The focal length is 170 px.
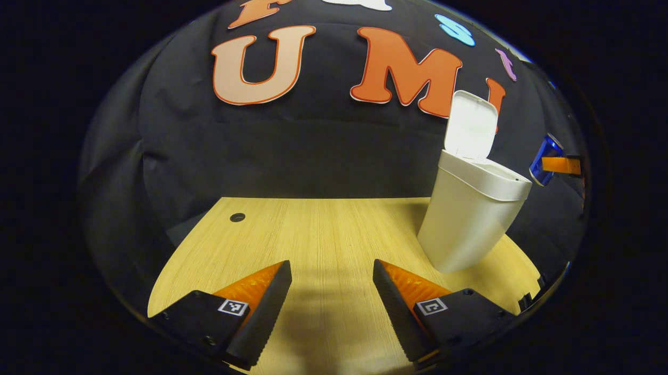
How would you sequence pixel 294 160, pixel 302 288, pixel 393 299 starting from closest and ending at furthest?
pixel 393 299, pixel 302 288, pixel 294 160

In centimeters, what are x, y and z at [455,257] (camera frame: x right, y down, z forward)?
(26.0, 16.7, 26.7)

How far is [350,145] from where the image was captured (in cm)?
46.6

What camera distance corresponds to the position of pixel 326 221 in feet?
1.561

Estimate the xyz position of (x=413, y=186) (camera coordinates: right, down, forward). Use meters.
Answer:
(0.283, -0.004, 0.561)

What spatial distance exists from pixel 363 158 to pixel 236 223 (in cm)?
42.6

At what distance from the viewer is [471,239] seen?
0.764ft

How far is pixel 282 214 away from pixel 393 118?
0.451 metres

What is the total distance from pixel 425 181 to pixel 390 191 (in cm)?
13.7

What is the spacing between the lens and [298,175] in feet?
1.668

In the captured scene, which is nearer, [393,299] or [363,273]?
[393,299]

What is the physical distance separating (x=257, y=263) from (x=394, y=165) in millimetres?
494

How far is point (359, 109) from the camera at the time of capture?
0.408 metres

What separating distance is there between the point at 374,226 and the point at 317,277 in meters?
0.235

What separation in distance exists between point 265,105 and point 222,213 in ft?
1.243

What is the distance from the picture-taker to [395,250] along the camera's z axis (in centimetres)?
38.4

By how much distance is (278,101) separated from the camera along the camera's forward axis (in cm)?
36.9

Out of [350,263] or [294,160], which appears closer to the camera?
[350,263]

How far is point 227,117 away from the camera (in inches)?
14.60

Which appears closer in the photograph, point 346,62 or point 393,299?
point 393,299

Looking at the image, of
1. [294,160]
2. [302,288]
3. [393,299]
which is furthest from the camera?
[294,160]

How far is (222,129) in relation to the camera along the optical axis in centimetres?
38.8

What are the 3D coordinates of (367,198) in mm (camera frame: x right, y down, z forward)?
(118, 42, 587)
